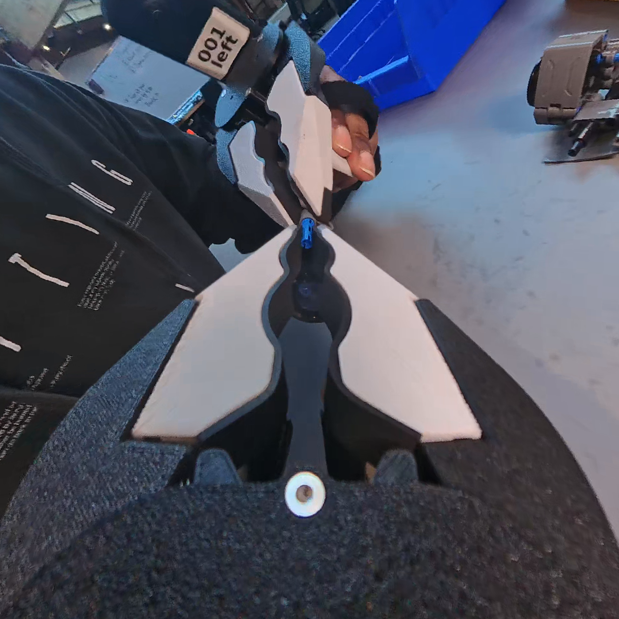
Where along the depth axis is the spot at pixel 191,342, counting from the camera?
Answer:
8.3 cm.
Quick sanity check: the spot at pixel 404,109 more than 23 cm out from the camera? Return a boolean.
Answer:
True
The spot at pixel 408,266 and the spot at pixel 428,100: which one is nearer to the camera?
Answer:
The spot at pixel 408,266.
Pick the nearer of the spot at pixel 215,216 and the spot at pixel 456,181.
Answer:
The spot at pixel 456,181.
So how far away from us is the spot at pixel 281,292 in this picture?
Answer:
10.0 cm.
